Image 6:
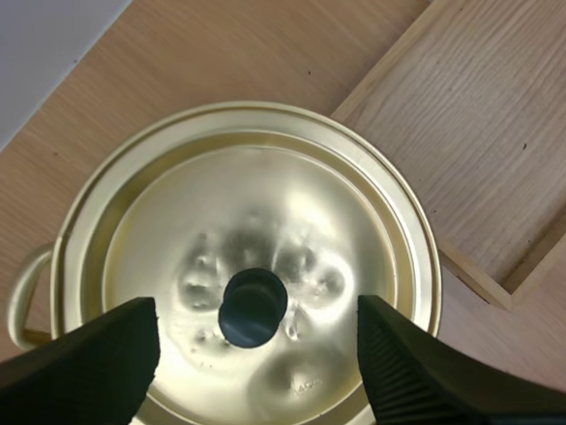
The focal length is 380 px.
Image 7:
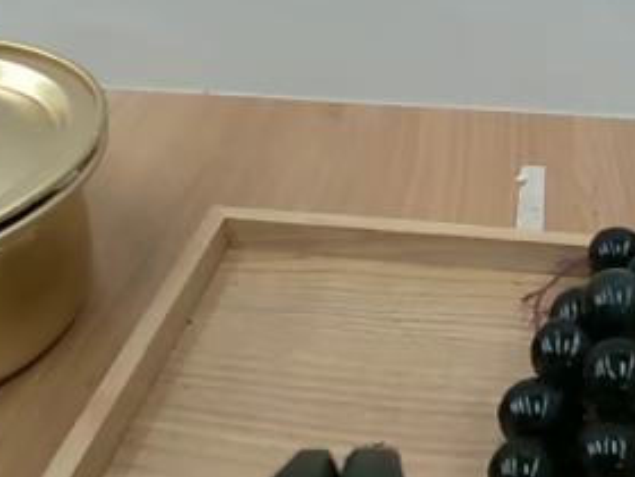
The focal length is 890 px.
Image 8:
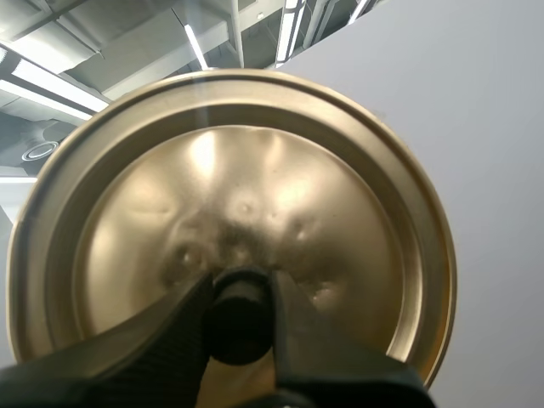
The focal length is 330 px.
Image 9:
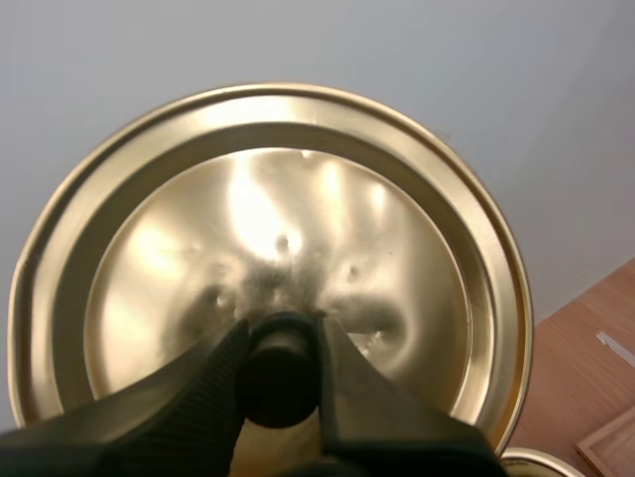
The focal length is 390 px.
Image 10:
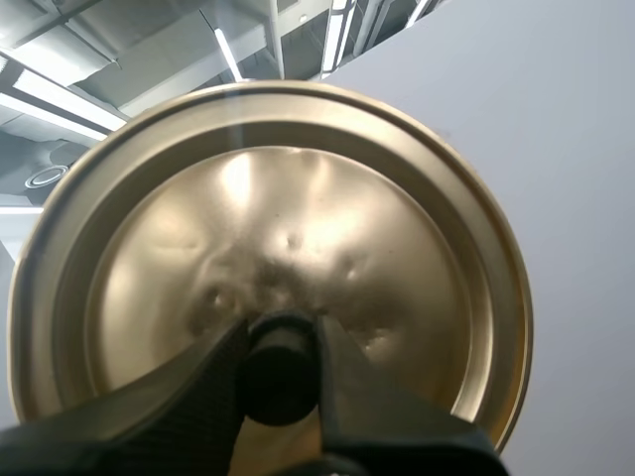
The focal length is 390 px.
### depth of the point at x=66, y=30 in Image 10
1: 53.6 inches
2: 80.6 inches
2

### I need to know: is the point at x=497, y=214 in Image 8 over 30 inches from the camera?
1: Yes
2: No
2

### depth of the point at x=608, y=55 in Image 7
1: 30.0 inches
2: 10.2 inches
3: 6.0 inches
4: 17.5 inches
4

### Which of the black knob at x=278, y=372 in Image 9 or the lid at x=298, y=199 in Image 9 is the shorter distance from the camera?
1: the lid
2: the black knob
2

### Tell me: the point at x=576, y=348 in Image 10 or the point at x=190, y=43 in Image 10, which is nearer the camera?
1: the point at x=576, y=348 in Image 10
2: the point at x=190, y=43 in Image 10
1

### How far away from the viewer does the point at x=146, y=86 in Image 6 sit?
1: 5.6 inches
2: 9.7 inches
2

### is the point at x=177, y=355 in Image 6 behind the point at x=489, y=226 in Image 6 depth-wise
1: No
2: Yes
1

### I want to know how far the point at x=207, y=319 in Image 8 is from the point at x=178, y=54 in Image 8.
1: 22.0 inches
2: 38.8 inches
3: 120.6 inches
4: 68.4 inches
3

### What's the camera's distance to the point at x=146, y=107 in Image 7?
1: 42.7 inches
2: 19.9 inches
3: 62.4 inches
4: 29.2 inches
2

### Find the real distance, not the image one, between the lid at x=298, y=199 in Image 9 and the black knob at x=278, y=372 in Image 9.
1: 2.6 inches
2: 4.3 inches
1

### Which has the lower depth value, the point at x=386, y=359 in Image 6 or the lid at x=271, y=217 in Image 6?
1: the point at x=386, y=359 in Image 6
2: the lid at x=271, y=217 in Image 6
1

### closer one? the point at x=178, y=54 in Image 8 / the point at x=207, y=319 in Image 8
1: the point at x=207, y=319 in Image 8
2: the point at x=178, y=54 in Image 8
1

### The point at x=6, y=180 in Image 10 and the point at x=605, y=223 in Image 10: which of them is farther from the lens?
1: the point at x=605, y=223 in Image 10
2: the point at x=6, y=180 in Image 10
2

